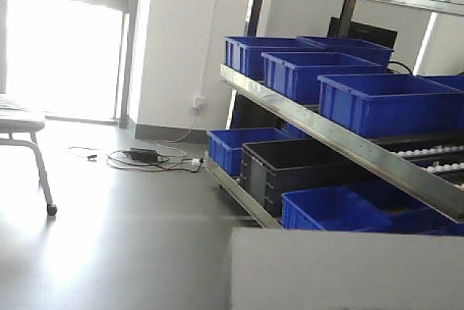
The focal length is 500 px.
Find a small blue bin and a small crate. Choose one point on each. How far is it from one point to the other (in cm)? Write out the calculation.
Small blue bin: pixel (359, 48), depth ≈ 278.9 cm
Small crate: pixel (328, 208), depth ≈ 235.7 cm
Offset across the image ≈ 92.2 cm
Depth offset = 278.9 - 235.7 = 43.2 cm
Total distance = sqrt(offset across the image^2 + depth offset^2) = sqrt(92.2^2 + 43.2^2) = 101.8 cm
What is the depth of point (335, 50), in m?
2.685
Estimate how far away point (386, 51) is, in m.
2.839
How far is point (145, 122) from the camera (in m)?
3.704
